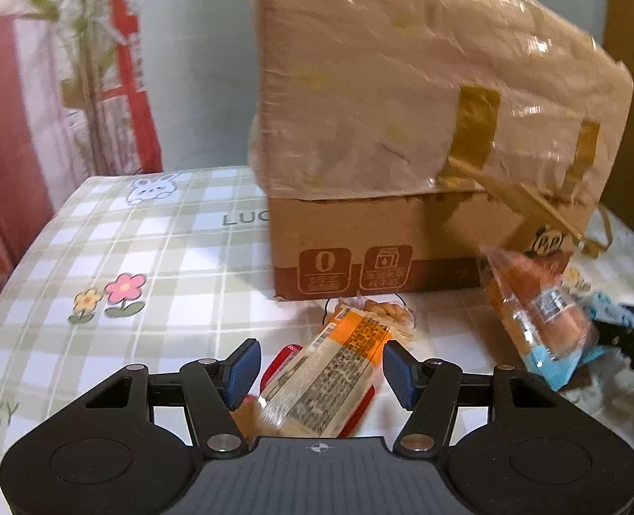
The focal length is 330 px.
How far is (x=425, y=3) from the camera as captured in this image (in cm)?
11.8

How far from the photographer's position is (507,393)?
0.233ft

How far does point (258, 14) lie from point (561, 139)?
0.681 feet

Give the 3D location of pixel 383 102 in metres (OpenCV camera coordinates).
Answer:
(0.034, -0.081, 0.154)

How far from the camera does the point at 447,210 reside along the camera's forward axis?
0.205 meters

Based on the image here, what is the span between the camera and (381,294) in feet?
0.833

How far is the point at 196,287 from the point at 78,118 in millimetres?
435

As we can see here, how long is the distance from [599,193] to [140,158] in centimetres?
79.5

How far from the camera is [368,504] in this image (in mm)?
42

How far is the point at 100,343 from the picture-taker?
208 mm

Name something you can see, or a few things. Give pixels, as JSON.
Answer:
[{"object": "orange-and-clear wrapped cracker pack", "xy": [327, 385]}]

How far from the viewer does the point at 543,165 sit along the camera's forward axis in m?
0.184

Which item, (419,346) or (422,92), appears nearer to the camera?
(422,92)

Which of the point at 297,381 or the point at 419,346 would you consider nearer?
the point at 297,381

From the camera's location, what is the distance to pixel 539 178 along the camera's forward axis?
0.191 meters

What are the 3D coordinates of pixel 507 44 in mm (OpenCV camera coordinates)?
(105, -120, 131)

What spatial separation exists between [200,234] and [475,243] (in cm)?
25.3

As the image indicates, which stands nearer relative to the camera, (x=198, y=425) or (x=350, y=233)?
(x=198, y=425)
